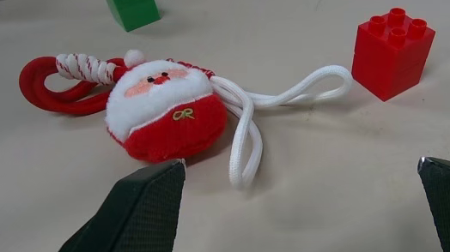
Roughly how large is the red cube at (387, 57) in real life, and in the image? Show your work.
Physical size: about 4.7 cm
Opposite edges: (375, 94), (403, 10)
Apparent size = sqrt((403 - 375)^2 + (94 - 10)^2) = 89 px
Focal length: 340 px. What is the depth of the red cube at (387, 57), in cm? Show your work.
Distance from the camera = focal length * physical size / apparent size = 340 * 4.7 / 89 = 18.0 cm
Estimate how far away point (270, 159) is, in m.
0.169
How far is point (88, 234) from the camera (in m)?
0.061
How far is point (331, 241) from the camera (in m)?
0.132
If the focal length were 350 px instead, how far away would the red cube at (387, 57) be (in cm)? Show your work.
Distance from the camera = focal length * physical size / apparent size = 350 * 4.7 / 89 = 18.5 cm
